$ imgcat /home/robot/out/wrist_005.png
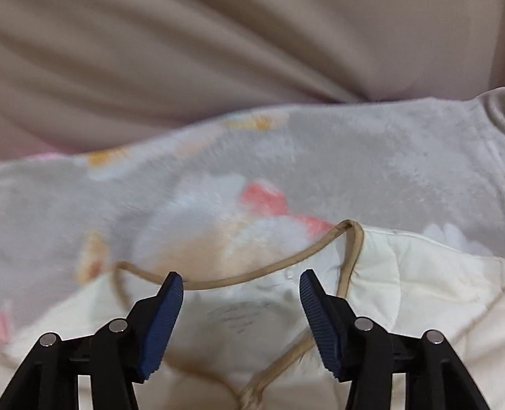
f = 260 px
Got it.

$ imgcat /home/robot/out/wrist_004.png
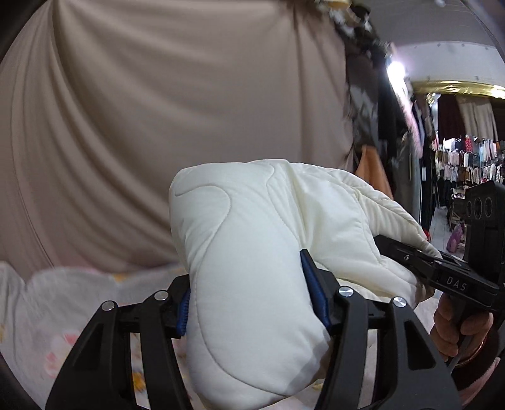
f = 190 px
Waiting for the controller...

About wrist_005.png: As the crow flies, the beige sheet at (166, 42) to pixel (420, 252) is 31.3 centimetres.
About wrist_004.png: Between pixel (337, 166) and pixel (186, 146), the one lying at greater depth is pixel (337, 166).
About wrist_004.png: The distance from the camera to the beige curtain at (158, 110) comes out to 42.2 centimetres.
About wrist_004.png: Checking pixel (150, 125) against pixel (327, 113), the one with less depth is pixel (150, 125).
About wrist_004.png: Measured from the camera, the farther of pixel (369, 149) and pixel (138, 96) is pixel (369, 149).
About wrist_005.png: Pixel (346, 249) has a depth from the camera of 16.3 centimetres.
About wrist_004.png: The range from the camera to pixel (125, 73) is 33.7 centimetres.
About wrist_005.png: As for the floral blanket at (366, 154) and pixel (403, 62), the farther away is pixel (403, 62).
